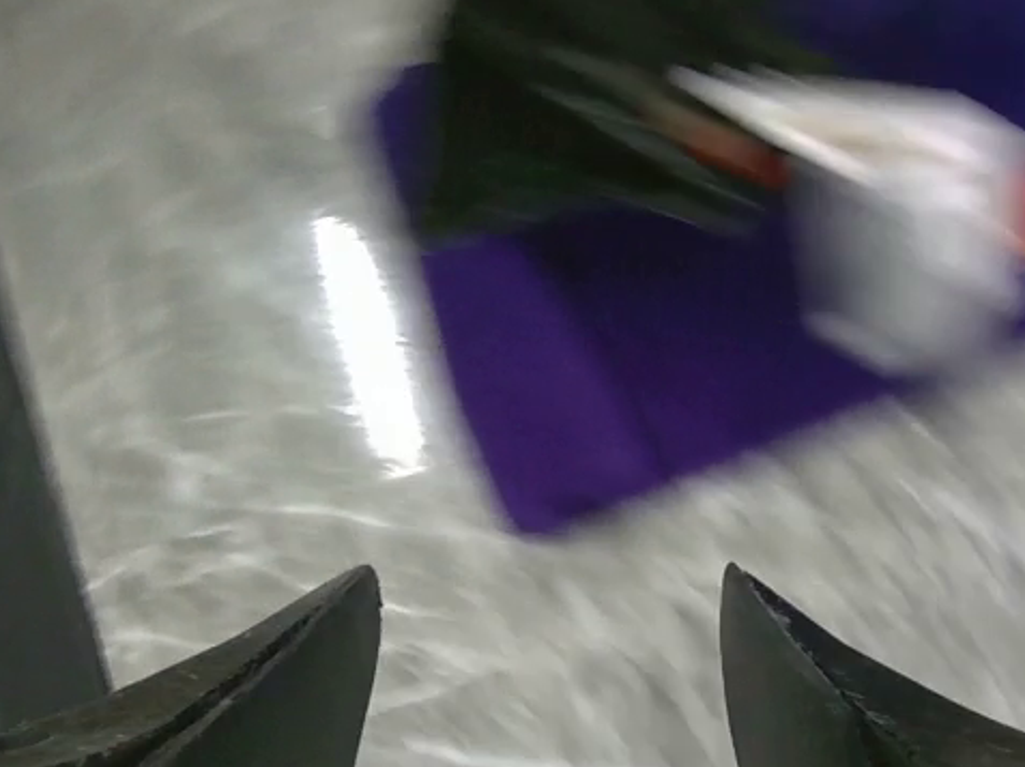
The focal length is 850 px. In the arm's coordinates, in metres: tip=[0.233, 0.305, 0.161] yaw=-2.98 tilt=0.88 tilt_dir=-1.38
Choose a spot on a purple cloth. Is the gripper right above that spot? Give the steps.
Purple cloth: pixel (628, 346)
Spot straight below the gripper: (586, 541)
Error right in the picture ≈ 0.015 m
Error up in the picture ≈ 0.068 m
Picture right, in the arm's axes = (cos(yaw), sin(yaw)) = (cos(-2.98), sin(-2.98)) = (-0.987, -0.161)
Picture up, in the arm's axes = (-sin(yaw), cos(yaw)) = (0.161, -0.987)
Move = error right × picture right + error up × picture up = 0.015 × (-0.987, -0.161) + 0.068 × (0.161, -0.987) = (-0.004, -0.070) m
Target = tip + move = (0.233, 0.305) + (-0.004, -0.070) = (0.229, 0.235) m
Length of the move = √((-0.004)² + (-0.070)²) = 0.070 m
Lined up (within 0.02 m)? 0.070 ≥ 0.02, so no
